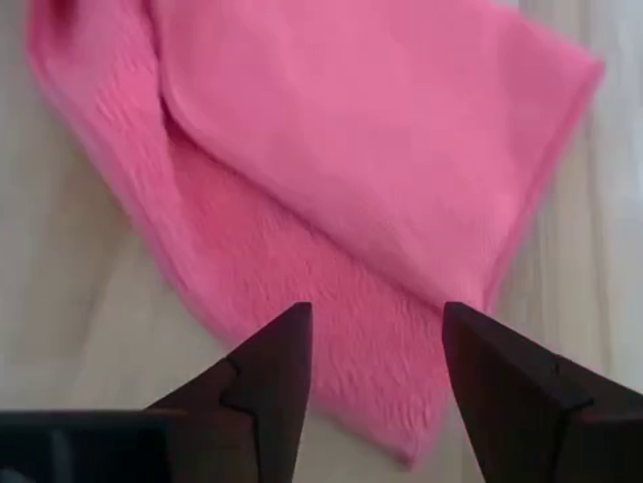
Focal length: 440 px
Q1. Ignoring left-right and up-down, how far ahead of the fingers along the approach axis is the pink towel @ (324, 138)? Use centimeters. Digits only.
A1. 5.2

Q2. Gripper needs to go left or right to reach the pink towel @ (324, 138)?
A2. left

